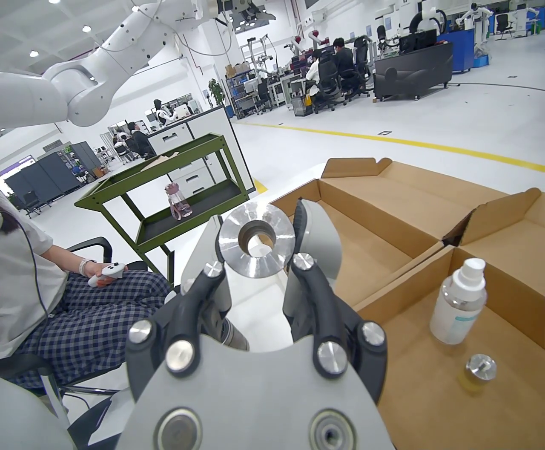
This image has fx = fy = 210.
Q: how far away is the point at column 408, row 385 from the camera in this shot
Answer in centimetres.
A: around 21.6 cm
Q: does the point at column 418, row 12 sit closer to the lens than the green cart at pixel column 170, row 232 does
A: no
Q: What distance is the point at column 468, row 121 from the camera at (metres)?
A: around 1.892 m
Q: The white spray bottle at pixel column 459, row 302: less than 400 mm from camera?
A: yes
